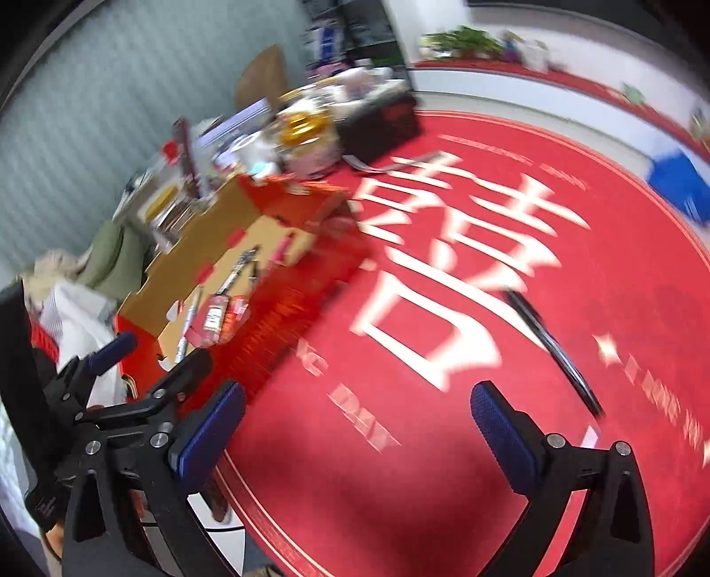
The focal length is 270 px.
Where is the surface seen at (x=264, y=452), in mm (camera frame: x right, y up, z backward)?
(-84, -135, -212)

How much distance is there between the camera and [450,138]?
1.237 ft

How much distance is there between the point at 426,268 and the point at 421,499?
20.4cm

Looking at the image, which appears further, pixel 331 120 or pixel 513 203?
pixel 331 120

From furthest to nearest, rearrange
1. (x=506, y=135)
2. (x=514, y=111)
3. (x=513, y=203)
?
(x=514, y=111), (x=506, y=135), (x=513, y=203)

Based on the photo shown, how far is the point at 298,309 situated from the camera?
0.780 feet

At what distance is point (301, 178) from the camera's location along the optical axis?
0.427 metres

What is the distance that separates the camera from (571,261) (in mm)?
206

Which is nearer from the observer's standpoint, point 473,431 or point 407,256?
point 473,431

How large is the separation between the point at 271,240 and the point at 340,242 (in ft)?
0.557

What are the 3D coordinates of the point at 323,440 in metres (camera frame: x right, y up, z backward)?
(-0.028, -0.113, -0.204)

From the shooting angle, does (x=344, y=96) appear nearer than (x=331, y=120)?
Yes

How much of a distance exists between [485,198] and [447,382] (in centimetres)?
22.0

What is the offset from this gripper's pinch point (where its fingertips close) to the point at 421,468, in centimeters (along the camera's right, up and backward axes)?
(4.5, -8.3, -4.0)

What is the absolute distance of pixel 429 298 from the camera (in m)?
0.241

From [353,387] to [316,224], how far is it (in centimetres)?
13.6

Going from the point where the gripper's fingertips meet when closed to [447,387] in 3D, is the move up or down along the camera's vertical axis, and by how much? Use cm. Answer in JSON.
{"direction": "down", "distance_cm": 2.8}

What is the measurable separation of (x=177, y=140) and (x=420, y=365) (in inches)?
21.12

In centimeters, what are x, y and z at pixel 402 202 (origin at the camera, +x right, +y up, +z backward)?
(5.6, 12.7, -32.3)

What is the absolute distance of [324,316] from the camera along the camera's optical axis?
0.884 ft

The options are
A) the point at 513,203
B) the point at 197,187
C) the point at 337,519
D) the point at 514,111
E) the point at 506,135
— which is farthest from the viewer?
the point at 514,111

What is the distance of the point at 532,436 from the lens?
0.066 meters

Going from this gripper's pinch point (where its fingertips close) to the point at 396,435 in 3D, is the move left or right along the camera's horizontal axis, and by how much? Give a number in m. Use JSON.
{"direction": "right", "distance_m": 0.028}

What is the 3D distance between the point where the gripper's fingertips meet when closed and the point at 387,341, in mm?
107

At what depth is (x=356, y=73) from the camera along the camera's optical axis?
0.999 ft

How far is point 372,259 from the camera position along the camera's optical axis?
0.945 ft

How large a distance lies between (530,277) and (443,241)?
0.322ft
